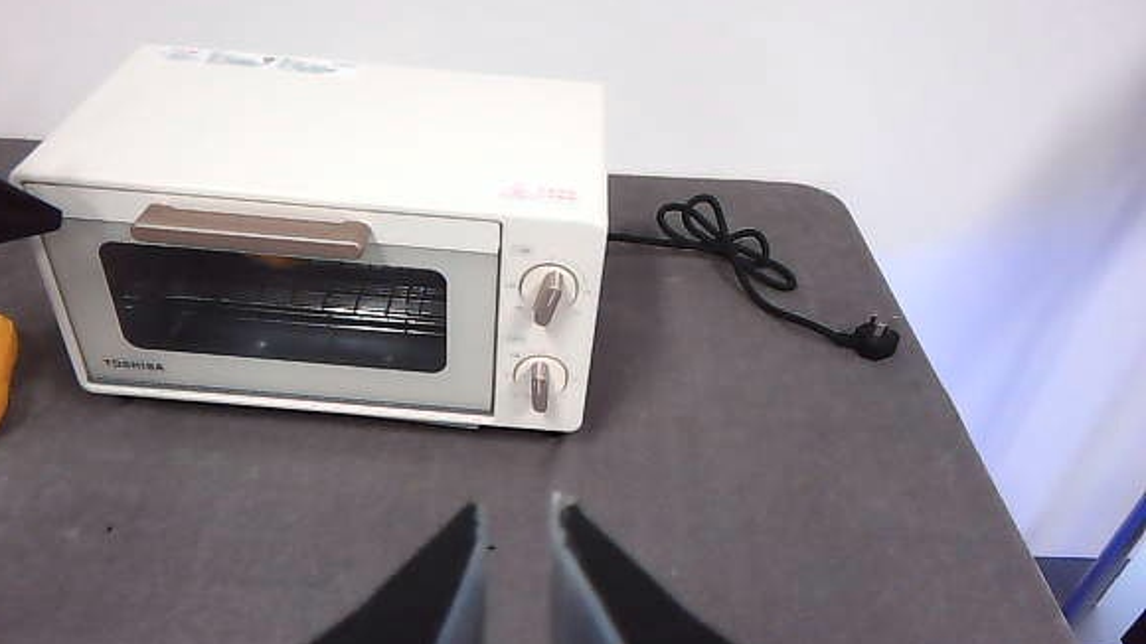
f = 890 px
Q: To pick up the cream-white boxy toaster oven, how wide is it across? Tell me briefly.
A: The cream-white boxy toaster oven: about 33.2 cm.
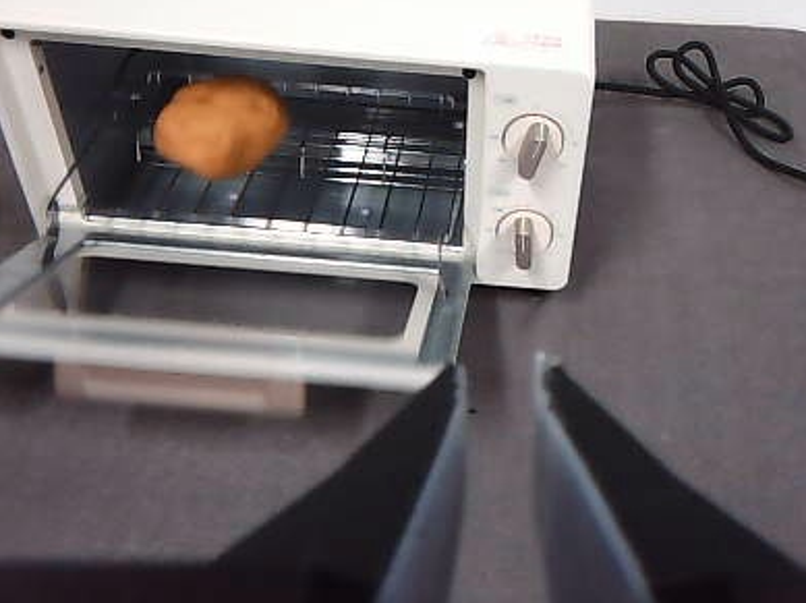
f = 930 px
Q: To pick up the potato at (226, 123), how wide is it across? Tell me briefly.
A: The potato at (226, 123): about 7.4 cm.
